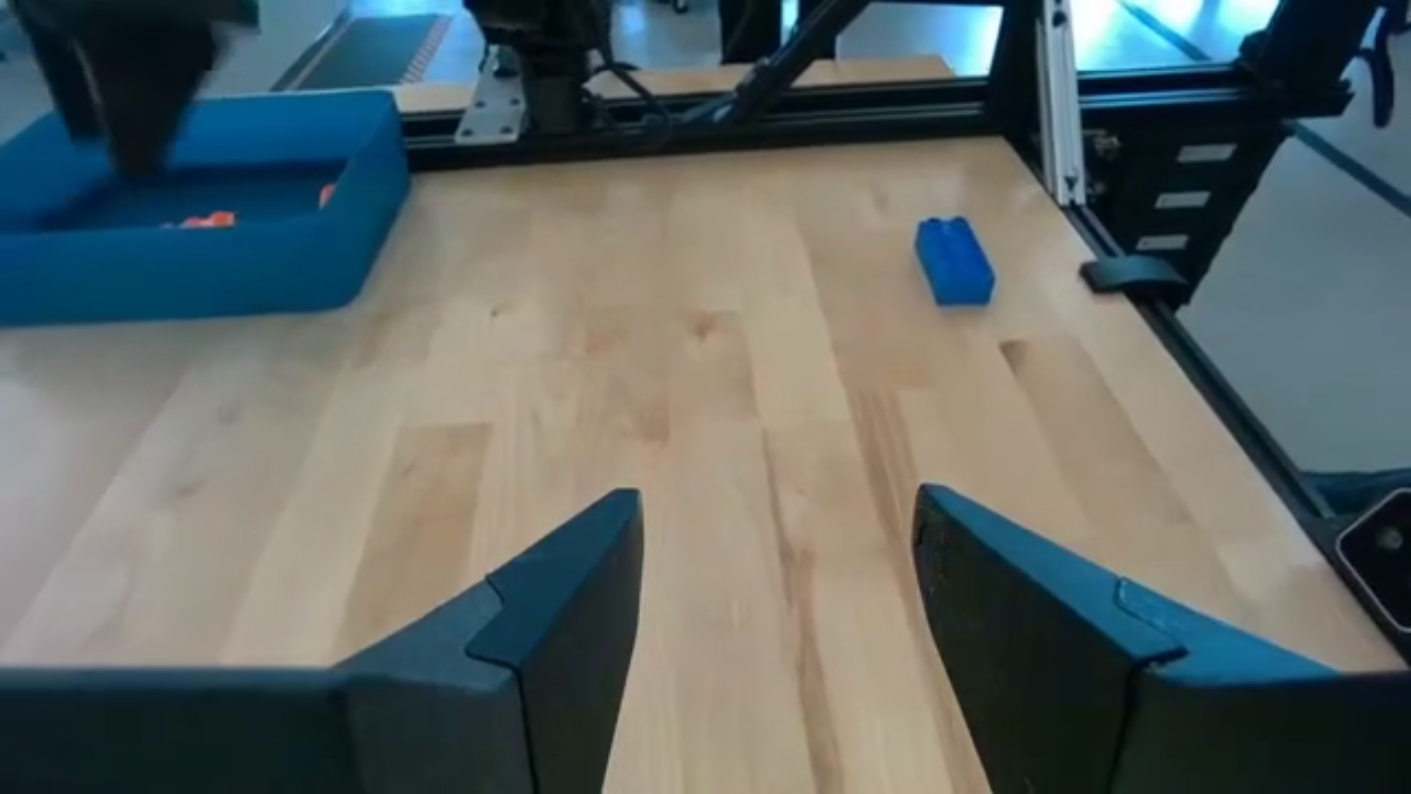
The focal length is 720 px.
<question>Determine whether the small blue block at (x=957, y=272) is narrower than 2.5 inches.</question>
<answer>Yep.</answer>
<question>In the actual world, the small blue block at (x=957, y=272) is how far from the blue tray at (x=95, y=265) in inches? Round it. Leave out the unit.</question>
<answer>20</answer>
